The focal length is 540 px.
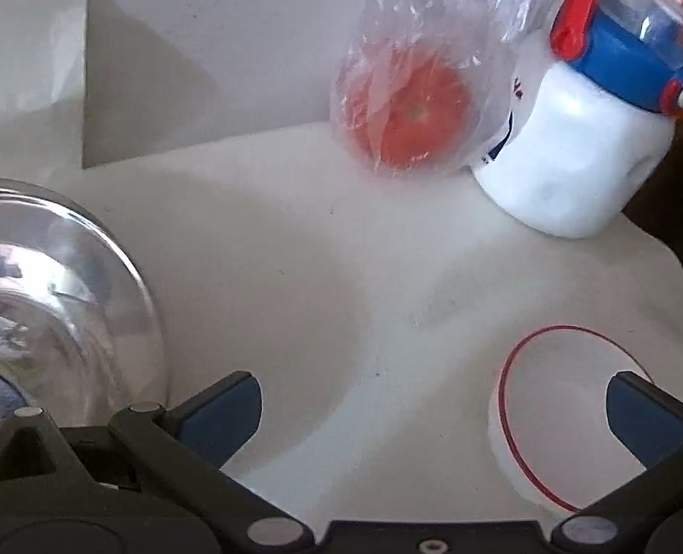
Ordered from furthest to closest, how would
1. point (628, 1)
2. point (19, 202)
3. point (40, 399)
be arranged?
point (628, 1) → point (19, 202) → point (40, 399)

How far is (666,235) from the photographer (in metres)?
0.576

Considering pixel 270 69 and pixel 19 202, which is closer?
pixel 19 202

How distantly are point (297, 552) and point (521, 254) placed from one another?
0.892ft

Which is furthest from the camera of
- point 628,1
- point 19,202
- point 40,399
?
point 628,1

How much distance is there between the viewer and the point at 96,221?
0.201 metres

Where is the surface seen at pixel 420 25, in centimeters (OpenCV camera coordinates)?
(3.2, -11.1, 21.7)

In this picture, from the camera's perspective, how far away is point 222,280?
24.0 centimetres

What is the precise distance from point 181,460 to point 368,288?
0.185 metres

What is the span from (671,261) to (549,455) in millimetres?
201

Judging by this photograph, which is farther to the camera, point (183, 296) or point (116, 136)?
point (116, 136)

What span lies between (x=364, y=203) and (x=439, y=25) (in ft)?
0.356

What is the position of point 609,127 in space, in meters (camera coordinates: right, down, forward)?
(0.140, -0.079, 0.250)

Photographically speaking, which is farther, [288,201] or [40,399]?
[288,201]

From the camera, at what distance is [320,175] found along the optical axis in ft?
0.975

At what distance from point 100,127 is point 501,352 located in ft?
0.757

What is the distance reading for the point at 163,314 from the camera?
221 mm

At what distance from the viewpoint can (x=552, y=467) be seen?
22.0 centimetres

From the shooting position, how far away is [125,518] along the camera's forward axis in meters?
0.061

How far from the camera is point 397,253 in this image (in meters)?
0.277

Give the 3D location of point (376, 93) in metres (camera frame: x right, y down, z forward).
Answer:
(0.016, -0.094, 0.264)

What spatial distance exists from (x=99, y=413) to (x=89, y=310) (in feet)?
0.131

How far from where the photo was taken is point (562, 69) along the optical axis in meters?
0.252
